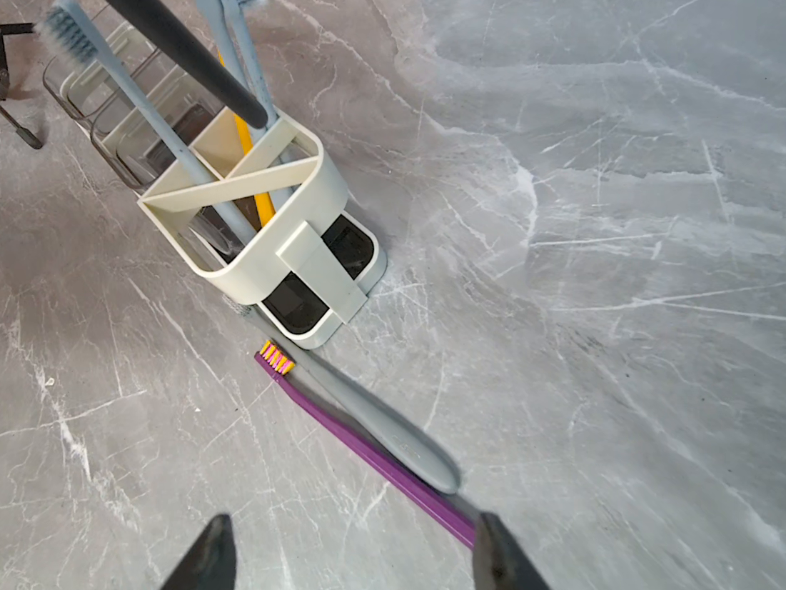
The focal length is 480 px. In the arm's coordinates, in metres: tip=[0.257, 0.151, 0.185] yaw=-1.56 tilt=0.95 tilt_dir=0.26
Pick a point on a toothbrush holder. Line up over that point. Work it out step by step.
Toothbrush holder: pixel (277, 233)
Going straight down, the gripper lands at: (465, 524)
Offset right in the image ≈ -0.066 m
Offset up in the image ≈ 0.115 m
Image right, in the arm's axes = (cos(yaw), sin(yaw)) = (cos(-1.56), sin(-1.56)) = (0.011, -1.000)
Image up, in the arm's axes = (-sin(yaw), cos(yaw)) = (1.000, 0.011)
Move = offset right * image right + offset up * image up = -0.066 * (0.011, -1.000) + 0.115 * (1.000, 0.011) = (0.114, 0.067) m
New position = tip + move = (0.257, 0.151) + (0.114, 0.067) = (0.371, 0.218) m
Distance to move = sqrt(0.114^2 + 0.067^2) = 0.132 m
Already lined up (within 0.02 m)? 0.132 >= 0.02, so no
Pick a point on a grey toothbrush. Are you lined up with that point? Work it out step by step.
Grey toothbrush: pixel (396, 435)
Going straight down, the gripper lands at: (465, 524)
Offset right in the image ≈ -0.034 m
Offset up in the image ≈ 0.040 m
Image right, in the arm's axes = (cos(yaw), sin(yaw)) = (cos(-1.56), sin(-1.56)) = (0.011, -1.000)
Image up, in the arm's axes = (-sin(yaw), cos(yaw)) = (1.000, 0.011)
Move = offset right * image right + offset up * image up = -0.034 * (0.011, -1.000) + 0.040 * (1.000, 0.011) = (0.040, 0.034) m
New position = tip + move = (0.257, 0.151) + (0.040, 0.034) = (0.297, 0.185) m
Distance to move = sqrt(0.040^2 + 0.034^2) = 0.052 m
Lined up (within 0.02 m)? 0.052 >= 0.02, so no
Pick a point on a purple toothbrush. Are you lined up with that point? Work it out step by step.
Purple toothbrush: pixel (353, 437)
Going straight down, the gripper lands at: (465, 524)
Offset right in the image ≈ -0.057 m
Offset up in the image ≈ 0.040 m
Image right, in the arm's axes = (cos(yaw), sin(yaw)) = (cos(-1.56), sin(-1.56)) = (0.011, -1.000)
Image up, in the arm's axes = (-sin(yaw), cos(yaw)) = (1.000, 0.011)
Move = offset right * image right + offset up * image up = -0.057 * (0.011, -1.000) + 0.040 * (1.000, 0.011) = (0.039, 0.057) m
New position = tip + move = (0.257, 0.151) + (0.039, 0.057) = (0.296, 0.208) m
Distance to move = sqrt(0.039^2 + 0.057^2) = 0.069 m
Lined up (within 0.02 m)? 0.069 >= 0.02, so no
